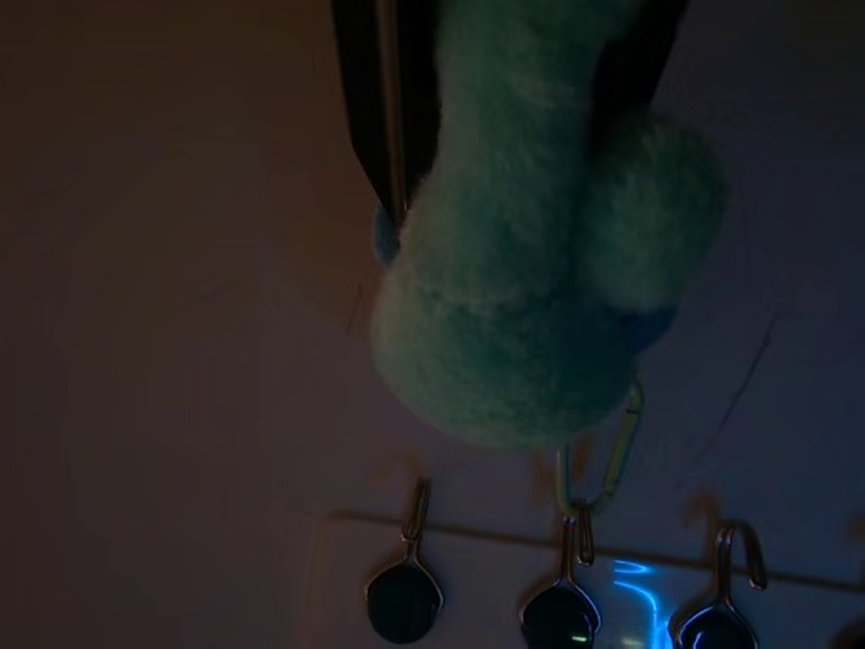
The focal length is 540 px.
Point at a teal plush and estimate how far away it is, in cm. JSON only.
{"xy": [535, 239], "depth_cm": 6.3}
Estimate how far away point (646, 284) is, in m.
0.064
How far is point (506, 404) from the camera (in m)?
0.071
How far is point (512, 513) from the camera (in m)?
0.187
